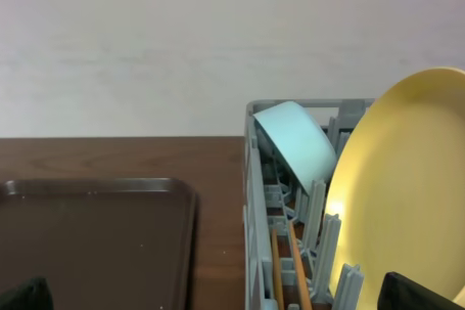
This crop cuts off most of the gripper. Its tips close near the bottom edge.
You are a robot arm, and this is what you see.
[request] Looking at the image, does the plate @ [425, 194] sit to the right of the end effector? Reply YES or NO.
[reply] YES
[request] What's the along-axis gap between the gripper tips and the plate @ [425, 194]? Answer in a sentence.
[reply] Only counting the approach direction, the plate @ [425, 194] is forward of the fingertip plane by 135 millimeters.
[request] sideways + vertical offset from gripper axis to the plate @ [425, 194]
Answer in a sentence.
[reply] To line the gripper up with the plate @ [425, 194] in its own frame, it should move 151 millimeters to the right and 32 millimeters down.
